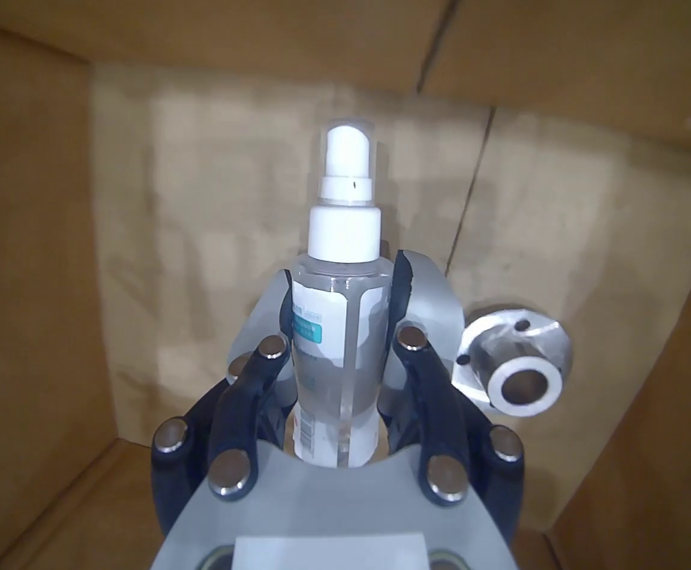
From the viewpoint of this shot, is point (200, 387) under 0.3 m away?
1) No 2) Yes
2
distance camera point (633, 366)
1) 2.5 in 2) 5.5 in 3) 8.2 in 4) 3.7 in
2
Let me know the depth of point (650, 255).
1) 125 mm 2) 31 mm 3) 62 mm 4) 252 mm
1
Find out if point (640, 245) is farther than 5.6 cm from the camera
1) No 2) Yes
2
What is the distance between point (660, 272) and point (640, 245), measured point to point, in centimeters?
1.9 cm.
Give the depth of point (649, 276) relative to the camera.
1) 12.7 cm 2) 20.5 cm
1
